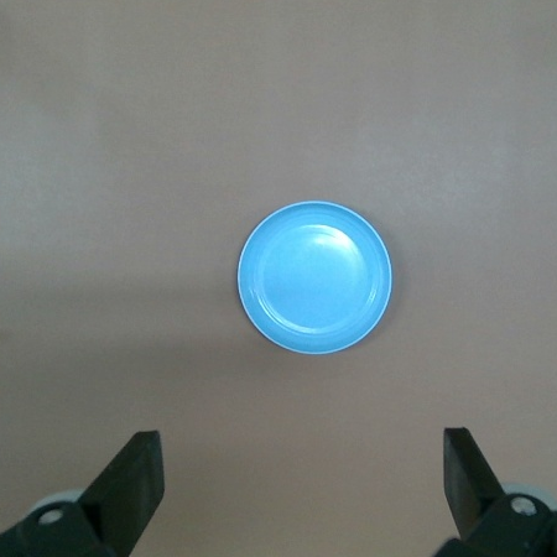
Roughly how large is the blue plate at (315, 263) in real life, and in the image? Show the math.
True span ≈ 19.7 cm
Edge pixels: (238, 277), (391, 277)
Span in pixels = 391 − 238 = 153 px
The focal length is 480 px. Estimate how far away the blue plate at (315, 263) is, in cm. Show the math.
Distance = focal length × true span ÷ span in pixels = 480 × 19.7 ÷ 153 = 61.8 cm
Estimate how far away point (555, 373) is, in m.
0.645
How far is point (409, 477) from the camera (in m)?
0.659
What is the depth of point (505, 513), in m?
0.103
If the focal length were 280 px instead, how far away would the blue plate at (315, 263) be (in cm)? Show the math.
Distance = focal length × true span ÷ span in pixels = 280 × 19.7 ÷ 153 = 36.1 cm
